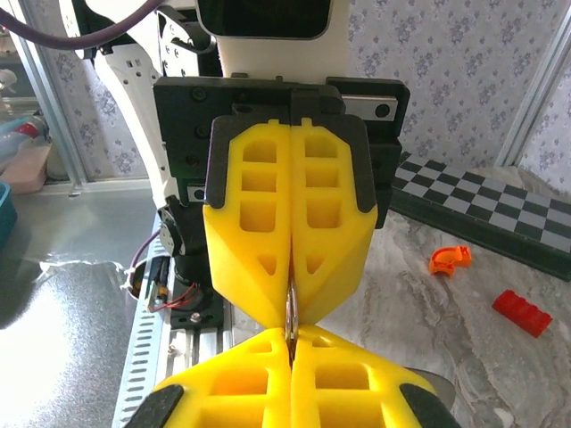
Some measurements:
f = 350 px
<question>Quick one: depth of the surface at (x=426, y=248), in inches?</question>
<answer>23.6 inches.</answer>
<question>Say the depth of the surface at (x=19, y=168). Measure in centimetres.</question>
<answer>71.5 centimetres.</answer>
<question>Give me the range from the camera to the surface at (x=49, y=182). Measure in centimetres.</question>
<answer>72.3 centimetres.</answer>
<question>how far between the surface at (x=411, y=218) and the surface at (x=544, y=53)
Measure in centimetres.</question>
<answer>48.8 centimetres.</answer>
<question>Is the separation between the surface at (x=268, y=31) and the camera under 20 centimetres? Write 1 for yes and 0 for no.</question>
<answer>1</answer>
